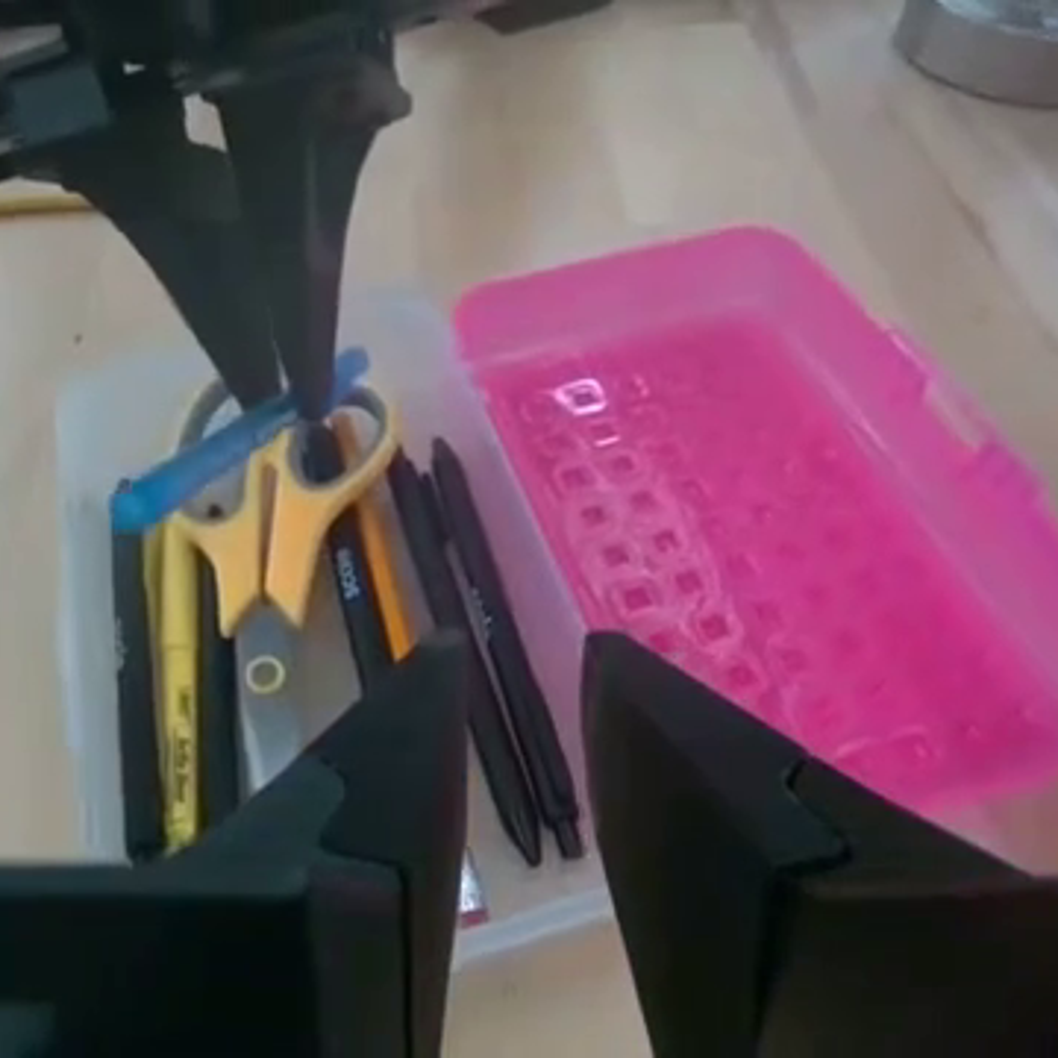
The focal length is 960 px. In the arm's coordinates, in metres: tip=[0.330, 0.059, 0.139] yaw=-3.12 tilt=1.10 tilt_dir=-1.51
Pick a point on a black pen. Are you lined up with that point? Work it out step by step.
Black pen: pixel (539, 745)
Where the gripper would land, going straight down: (526, 1034)
Error right in the picture ≈ 0.007 m
Error up in the picture ≈ 0.065 m
Picture right, in the arm's axes = (cos(yaw), sin(yaw)) = (cos(-3.12), sin(-3.12)) = (-1.000, -0.022)
Picture up, in the arm's axes = (-sin(yaw), cos(yaw)) = (0.022, -1.000)
Move = error right · picture right + error up · picture up = 0.007 · (-1.000, -0.022) + 0.065 · (0.022, -1.000) = (-0.006, -0.065) m
Goal = tip + move = (0.330, 0.059) + (-0.006, -0.065) = (0.324, -0.006) m
Length of the move = √((-0.006)² + (-0.065)²) = 0.065 m
Lined up (within 0.02 m)? 0.065 ≥ 0.02, so no
